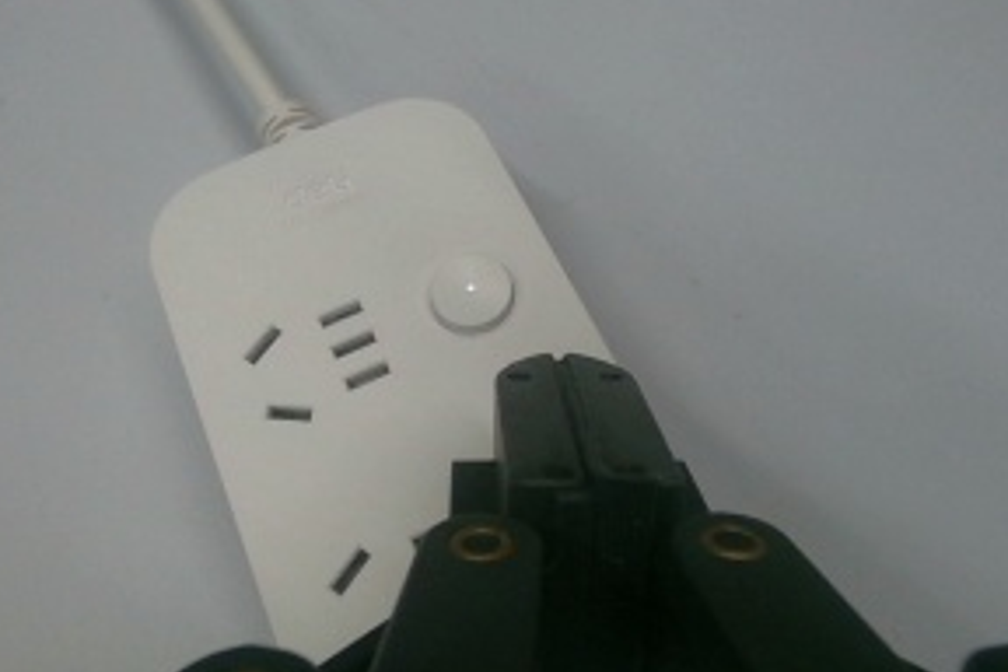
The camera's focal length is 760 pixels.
Prompt: Ignore everything else; how wide is the round button (inches)?
Response: I'd say 0.5 in.

Prompt: How far back from the lens is the round button (inches)?
Response: That's 5.1 in.

